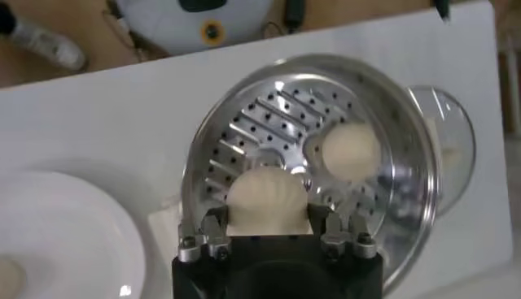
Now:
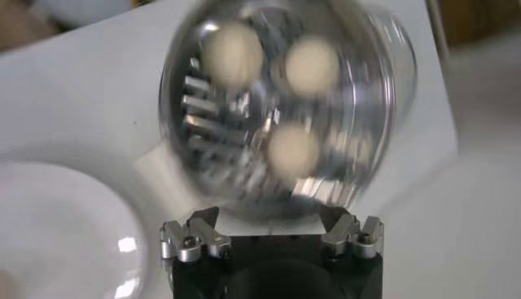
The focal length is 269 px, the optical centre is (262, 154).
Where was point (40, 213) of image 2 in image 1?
[59, 219]
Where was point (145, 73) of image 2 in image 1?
[189, 113]
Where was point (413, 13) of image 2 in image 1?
[482, 107]
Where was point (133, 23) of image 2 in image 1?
[191, 66]
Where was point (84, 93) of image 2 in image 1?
[130, 119]
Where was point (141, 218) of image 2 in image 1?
[146, 247]
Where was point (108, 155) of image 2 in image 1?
[134, 181]
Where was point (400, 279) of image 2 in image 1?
out of view
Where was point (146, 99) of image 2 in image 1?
[183, 137]
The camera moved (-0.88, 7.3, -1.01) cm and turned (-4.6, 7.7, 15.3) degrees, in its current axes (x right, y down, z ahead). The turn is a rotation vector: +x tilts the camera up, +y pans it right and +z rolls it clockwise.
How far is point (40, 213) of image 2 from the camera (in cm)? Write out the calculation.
In image 1: (59, 219)
Lens distortion: small
Corrected for the turn = (59, 219) rotated by (4.6, -7.7, -15.3) degrees = (27, 263)
Shift in y = 263 - 213 = 50 px
Pixels from centre = 263 - 154 = 109 px
Depth = (focal length · move down - pixels from centre · move ahead) / shift = (269 · 7.3 - 109 · (-1.01)) / 50 = (1963.7 - (-110.09)) / 50 = 2073.79 / 50 = 41.5 cm
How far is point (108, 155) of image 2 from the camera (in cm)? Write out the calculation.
In image 1: (134, 181)
Lens distortion: small
Corrected for the turn = (134, 181) rotated by (4.6, -7.7, -15.3) degrees = (98, 201)
Shift in y = 201 - 155 = 46 px
Pixels from centre = 201 - 154 = 47 px
Depth = (focal length · move down - pixels from centre · move ahead) / shift = (269 · 7.3 - 47 · (-1.01)) / 46 = (1963.7 - (-47.47)) / 46 = 2011.17 / 46 = 43.7 cm
